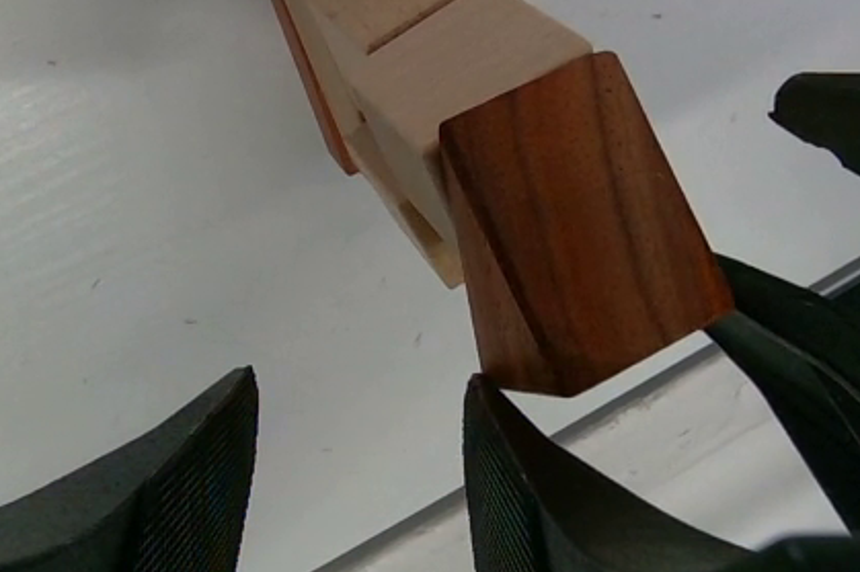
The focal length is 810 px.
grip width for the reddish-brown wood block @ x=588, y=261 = 1.3 in
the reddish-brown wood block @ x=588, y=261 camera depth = 4.4 in
